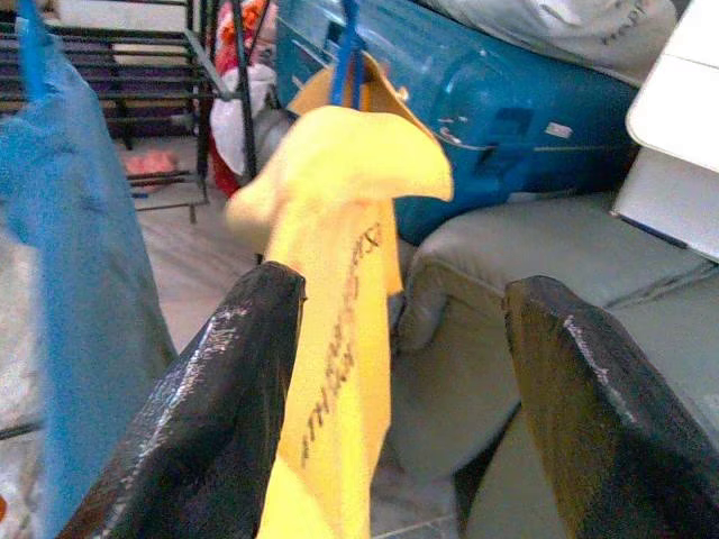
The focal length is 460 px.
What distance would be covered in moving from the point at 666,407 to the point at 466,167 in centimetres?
54.3

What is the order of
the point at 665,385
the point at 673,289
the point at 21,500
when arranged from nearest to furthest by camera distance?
the point at 665,385, the point at 673,289, the point at 21,500

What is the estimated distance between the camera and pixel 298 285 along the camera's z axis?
0.093 meters

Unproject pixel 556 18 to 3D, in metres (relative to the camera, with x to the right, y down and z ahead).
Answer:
(0.255, -0.314, 0.588)

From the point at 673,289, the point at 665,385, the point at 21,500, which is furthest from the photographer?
the point at 21,500

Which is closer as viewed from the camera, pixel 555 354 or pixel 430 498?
pixel 555 354

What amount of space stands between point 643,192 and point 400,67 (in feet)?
1.145

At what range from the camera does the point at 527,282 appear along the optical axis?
3.77 inches

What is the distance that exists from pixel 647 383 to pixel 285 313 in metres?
0.057

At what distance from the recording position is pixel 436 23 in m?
0.669

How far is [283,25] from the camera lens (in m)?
0.866

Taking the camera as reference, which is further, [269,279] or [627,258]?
[627,258]

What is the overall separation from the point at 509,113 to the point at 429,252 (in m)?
0.192

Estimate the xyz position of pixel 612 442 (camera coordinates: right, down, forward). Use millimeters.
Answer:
(34, 24, 61)

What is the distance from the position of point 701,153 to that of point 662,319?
184mm

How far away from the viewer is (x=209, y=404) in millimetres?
58

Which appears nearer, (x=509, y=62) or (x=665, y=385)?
(x=665, y=385)

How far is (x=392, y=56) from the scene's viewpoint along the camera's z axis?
2.039 ft

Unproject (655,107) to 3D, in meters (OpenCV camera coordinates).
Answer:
(0.317, -0.166, 0.489)

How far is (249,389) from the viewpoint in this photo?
6.3 centimetres

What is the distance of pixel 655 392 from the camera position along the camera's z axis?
0.062 meters

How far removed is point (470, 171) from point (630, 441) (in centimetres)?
55.4

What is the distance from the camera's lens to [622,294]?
1.525 feet
